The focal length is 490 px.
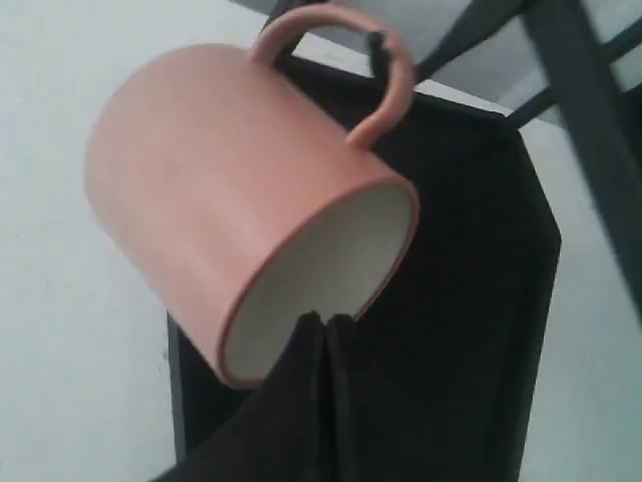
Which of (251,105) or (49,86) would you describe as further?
(49,86)

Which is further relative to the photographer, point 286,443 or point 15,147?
point 15,147

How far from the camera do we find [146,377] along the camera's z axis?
13.49 inches

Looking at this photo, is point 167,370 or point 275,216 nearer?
point 275,216

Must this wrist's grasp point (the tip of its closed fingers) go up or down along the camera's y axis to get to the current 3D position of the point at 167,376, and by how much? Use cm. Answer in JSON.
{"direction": "down", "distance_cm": 7.9}

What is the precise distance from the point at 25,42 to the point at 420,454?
18.23 inches

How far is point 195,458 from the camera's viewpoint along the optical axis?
6.4cm

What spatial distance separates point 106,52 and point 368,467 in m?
0.470

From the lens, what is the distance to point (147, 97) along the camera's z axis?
15.5 centimetres

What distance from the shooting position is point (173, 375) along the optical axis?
1.124 ft

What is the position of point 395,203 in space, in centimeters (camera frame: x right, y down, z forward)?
(2.5, -0.5, 16.2)

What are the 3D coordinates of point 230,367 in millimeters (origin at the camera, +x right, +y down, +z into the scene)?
(-25, 42, 141)

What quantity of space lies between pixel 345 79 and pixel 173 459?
27.2 cm

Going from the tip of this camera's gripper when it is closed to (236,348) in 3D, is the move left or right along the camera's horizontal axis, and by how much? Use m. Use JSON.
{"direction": "left", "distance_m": 0.025}

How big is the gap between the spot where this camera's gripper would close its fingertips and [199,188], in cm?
5.6

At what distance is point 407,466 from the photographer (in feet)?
0.202

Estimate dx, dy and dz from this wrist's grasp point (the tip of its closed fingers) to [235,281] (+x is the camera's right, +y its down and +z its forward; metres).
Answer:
(-0.023, -0.016, 0.006)

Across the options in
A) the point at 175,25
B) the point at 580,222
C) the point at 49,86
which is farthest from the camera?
the point at 580,222

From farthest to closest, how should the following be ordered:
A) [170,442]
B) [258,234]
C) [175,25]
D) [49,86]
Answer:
[175,25], [49,86], [170,442], [258,234]

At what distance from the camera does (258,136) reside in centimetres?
14.3

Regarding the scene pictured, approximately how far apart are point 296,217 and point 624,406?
629 mm

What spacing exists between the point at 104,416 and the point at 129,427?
1.7 centimetres

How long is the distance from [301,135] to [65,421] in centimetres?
26.7

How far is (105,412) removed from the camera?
1.052 feet

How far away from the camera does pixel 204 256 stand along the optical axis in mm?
131

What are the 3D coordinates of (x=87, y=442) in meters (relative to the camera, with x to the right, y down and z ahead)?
(-0.143, 0.138, 0.308)

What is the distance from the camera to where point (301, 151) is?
5.53 inches
